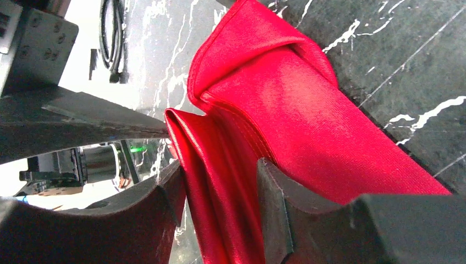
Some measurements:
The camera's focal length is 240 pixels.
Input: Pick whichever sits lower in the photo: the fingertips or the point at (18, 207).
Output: the point at (18, 207)
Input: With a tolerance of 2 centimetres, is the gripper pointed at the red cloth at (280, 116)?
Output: nope
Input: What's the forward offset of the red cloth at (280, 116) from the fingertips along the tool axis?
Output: about 6 millimetres
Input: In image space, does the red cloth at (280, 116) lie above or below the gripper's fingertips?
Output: above
